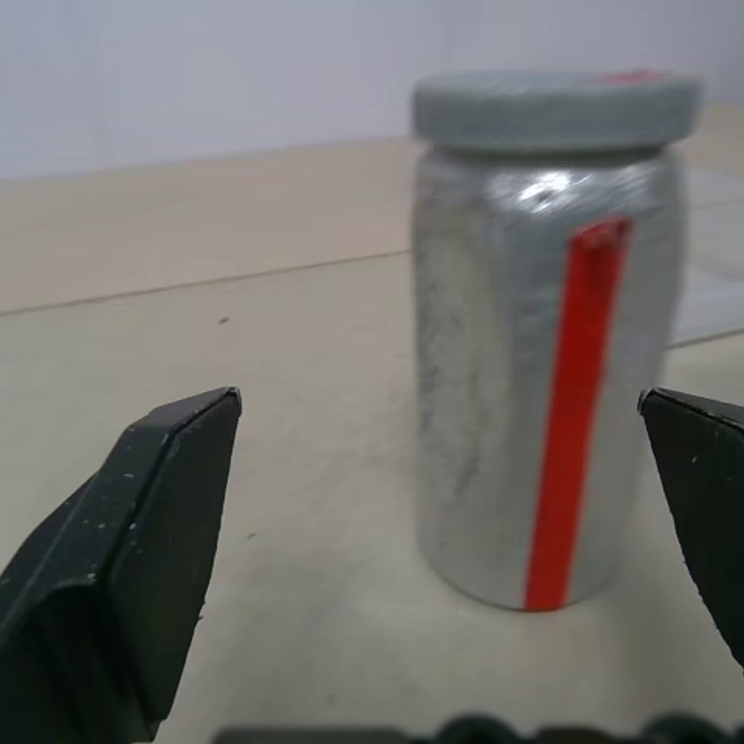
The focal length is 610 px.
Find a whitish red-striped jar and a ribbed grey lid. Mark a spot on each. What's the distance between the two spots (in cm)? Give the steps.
Whitish red-striped jar: at (547, 241), depth ≈ 9.6 cm
Ribbed grey lid: at (493, 112), depth ≈ 9.3 cm
Offset across the image ≈ 2.1 cm
Depth offset = 9.6 - 9.3 = 0.3 cm
Total distance = √(offset across the image² + depth offset²) = √(2.1² + 0.3²) = 2.1 cm
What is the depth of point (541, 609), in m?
0.140
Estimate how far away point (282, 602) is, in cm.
14.5
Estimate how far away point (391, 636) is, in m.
0.137
